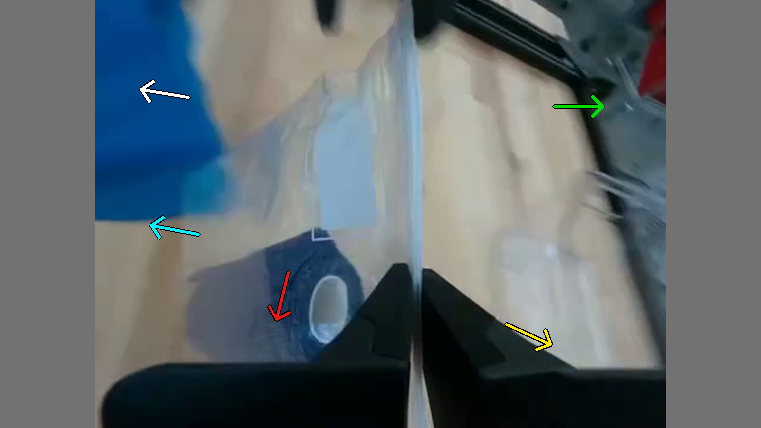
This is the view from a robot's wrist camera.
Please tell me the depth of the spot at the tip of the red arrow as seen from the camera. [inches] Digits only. 9.9
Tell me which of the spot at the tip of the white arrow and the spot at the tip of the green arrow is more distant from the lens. spot at the tip of the green arrow
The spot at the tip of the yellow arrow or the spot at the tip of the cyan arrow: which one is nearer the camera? spot at the tip of the cyan arrow
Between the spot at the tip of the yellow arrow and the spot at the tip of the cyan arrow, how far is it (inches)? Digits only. 13.9
